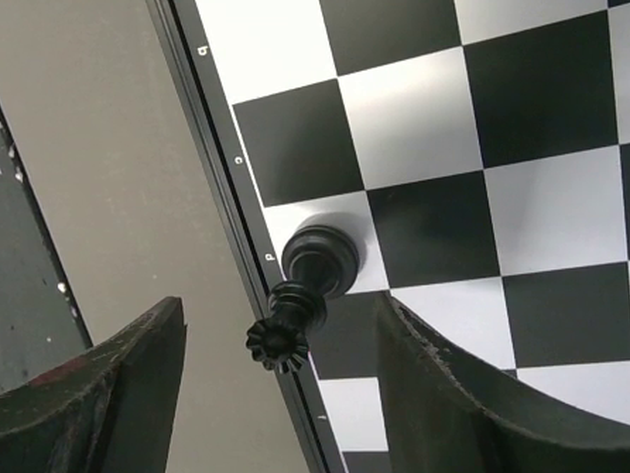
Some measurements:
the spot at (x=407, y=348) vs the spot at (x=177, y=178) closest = the spot at (x=407, y=348)
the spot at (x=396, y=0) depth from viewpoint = 149 millimetres
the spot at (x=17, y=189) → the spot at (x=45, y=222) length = 18 millimetres
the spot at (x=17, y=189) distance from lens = 229 millimetres
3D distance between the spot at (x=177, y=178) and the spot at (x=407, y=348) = 130 millimetres
